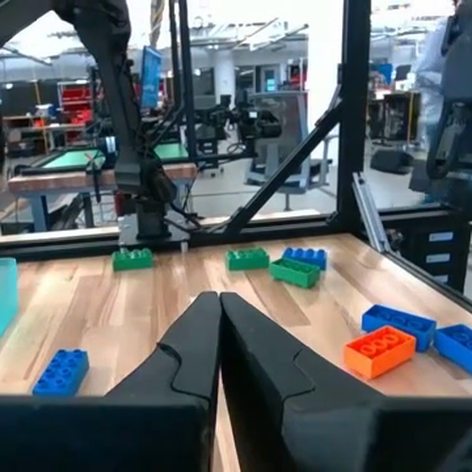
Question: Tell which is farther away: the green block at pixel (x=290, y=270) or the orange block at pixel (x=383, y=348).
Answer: green block

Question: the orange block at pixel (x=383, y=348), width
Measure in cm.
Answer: 3.5

